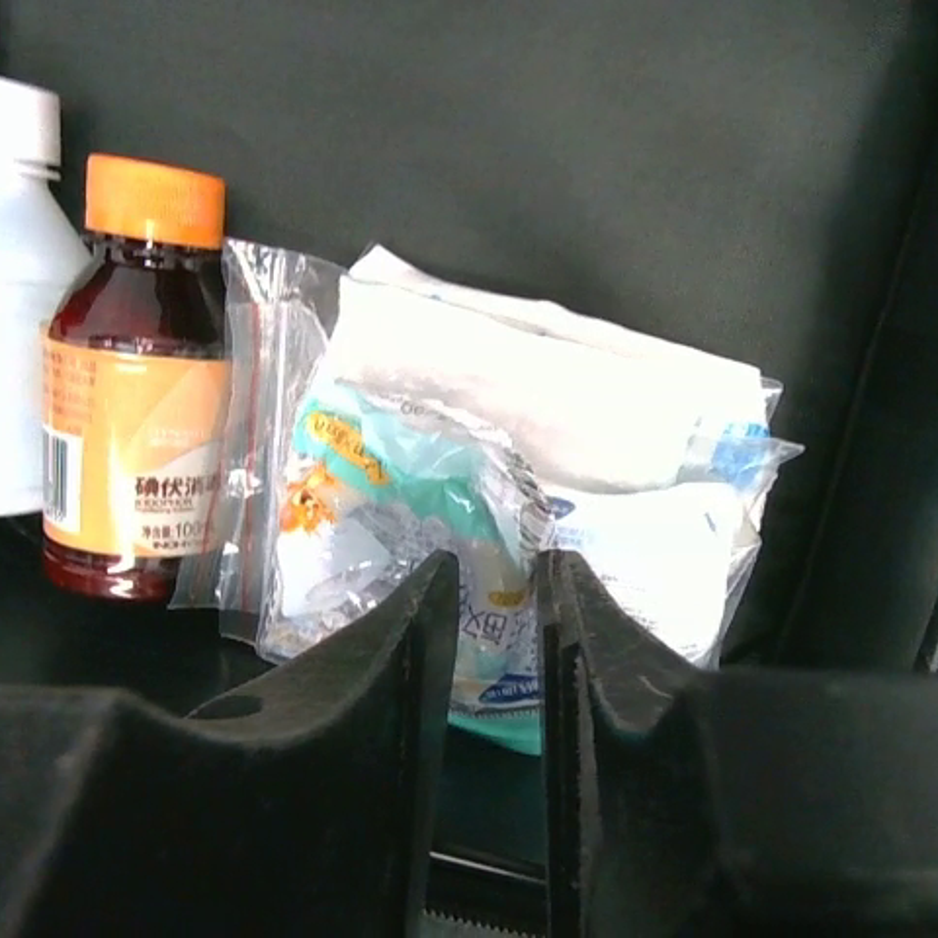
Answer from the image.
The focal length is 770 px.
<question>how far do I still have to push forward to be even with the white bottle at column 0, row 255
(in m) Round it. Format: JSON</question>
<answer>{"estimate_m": 0.07}</answer>
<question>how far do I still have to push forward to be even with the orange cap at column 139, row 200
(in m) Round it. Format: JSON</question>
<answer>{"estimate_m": 0.07}</answer>
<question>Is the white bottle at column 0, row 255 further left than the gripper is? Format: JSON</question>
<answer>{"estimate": true}</answer>
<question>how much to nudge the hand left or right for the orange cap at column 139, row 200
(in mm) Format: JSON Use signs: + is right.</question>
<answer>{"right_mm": -76}</answer>
